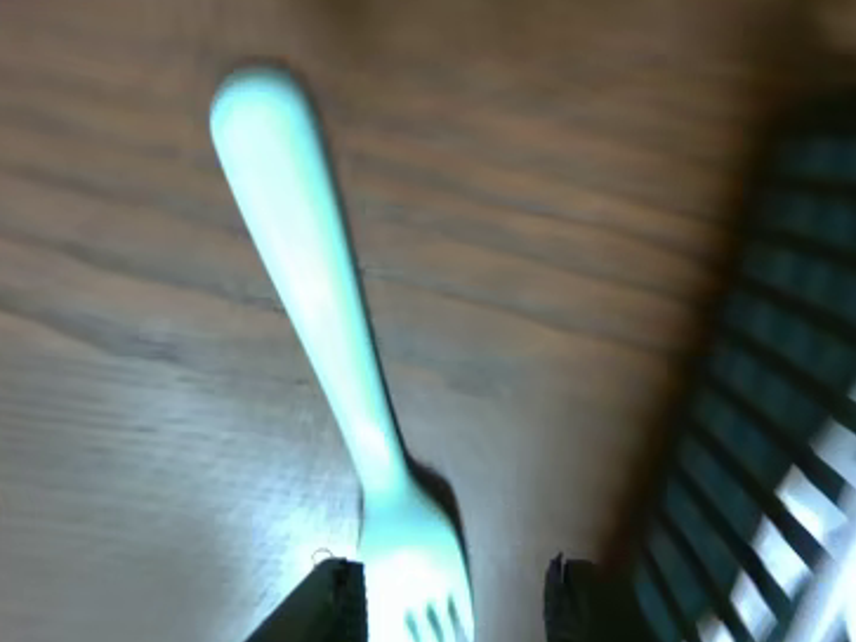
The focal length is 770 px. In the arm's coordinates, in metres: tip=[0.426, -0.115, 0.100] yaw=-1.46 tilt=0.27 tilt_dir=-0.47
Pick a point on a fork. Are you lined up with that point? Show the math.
Fork: pixel (265, 130)
Going straight down, the gripper lands at: (380, 370)
Error right in the picture ≈ -0.026 m
Error up in the picture ≈ 0.057 m
Picture right, in the arm's axes = (cos(yaw), sin(yaw)) = (cos(-1.46), sin(-1.46)) = (0.111, -0.994)
Picture up, in the arm's axes = (-sin(yaw), cos(yaw)) = (0.994, 0.111)
Move = error right × picture right + error up × picture up = -0.026 × (0.111, -0.994) + 0.057 × (0.994, 0.111) = (0.054, 0.032) m
Target = tip + move = (0.426, -0.115) + (0.054, 0.032) = (0.480, -0.083) m
Distance to move = √(0.054² + 0.032²) = 0.063 m
Lined up (within 0.02 m)? 0.063 ≥ 0.02, so no
